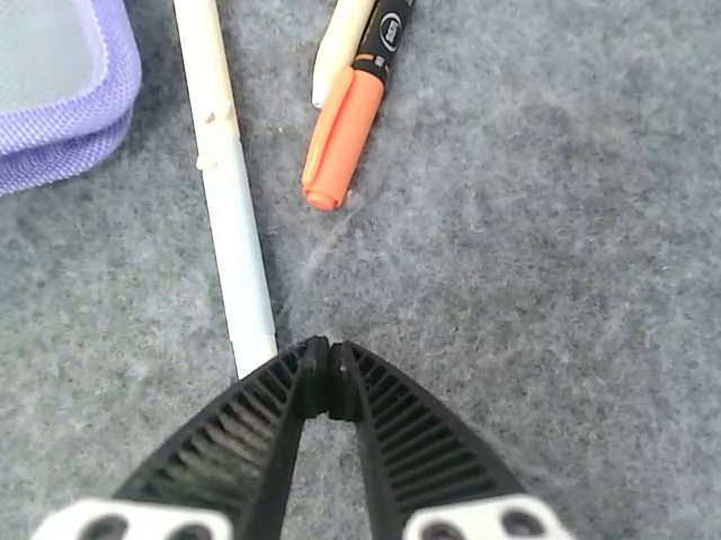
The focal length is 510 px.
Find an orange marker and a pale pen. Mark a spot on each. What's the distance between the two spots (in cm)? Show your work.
Orange marker: at (355, 113), depth ~ 14.1 cm
Pale pen: at (227, 191), depth ~ 13.8 cm
Difference across the image ~ 4.1 cm
Depth difference = 14.1 - 13.8 = 0.3 cm
Straight-line distance = sqrt(difference across the image**2 + depth difference**2) = sqrt(4.1**2 + 0.3**2) = 4.1 cm
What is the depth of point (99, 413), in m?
0.138
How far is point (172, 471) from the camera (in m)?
0.084
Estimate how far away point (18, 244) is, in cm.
14.4
